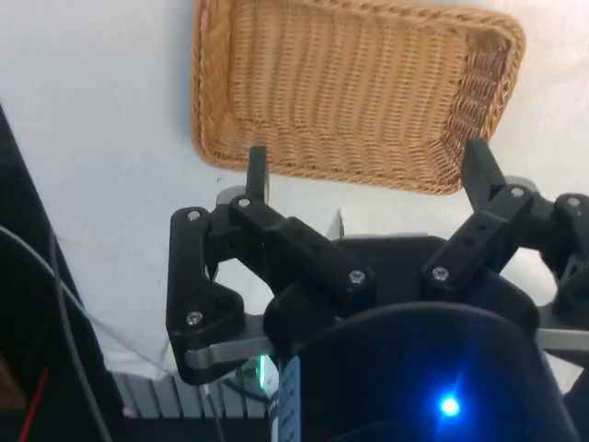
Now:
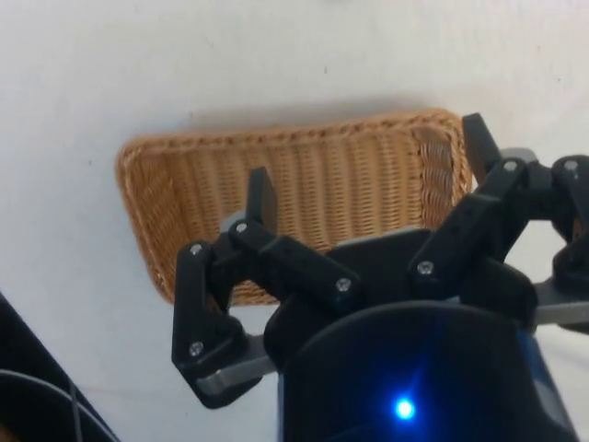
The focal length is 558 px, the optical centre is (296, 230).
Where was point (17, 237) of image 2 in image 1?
[46, 58]
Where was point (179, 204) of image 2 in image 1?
[228, 59]
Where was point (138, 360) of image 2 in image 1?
[130, 216]
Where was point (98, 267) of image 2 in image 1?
[121, 110]
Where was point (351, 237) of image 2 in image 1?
[377, 129]
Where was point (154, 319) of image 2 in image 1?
[160, 177]
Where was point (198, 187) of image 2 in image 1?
[253, 45]
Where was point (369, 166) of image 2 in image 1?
[418, 61]
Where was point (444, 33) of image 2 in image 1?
out of view
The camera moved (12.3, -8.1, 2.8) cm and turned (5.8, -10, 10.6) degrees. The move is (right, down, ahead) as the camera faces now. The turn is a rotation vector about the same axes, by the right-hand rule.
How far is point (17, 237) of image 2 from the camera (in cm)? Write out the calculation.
In image 1: (46, 58)
Lens distortion: small
With the camera's turn undone = (46, 58) rotated by (-5.8, 10, -10.6) degrees = (139, 162)
Parallax in x = 139 - 17 = 122 px
Pixels from centre = 139 - 296 = -157 px
Depth = (focal length * move right - pixels from centre * move ahead) / parallax = (558 * 12.3 - (-157) * 2.8) / 122 = (6863.4 - (-439.6)) / 122 = 7303 / 122 = 59.9 cm
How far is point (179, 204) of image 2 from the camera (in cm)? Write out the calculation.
In image 1: (228, 59)
Lens distortion: small
With the camera's turn undone = (228, 59) rotated by (-5.8, 10, -10.6) degrees = (302, 126)
Parallax in x = 302 - 179 = 123 px
Pixels from centre = 302 - 296 = 6 px
Depth = (focal length * move right - pixels from centre * move ahead) / parallax = (558 * 12.3 - 6 * 2.8) / 123 = (6863.4 - 16.8) / 123 = 6846.6 / 123 = 55.7 cm
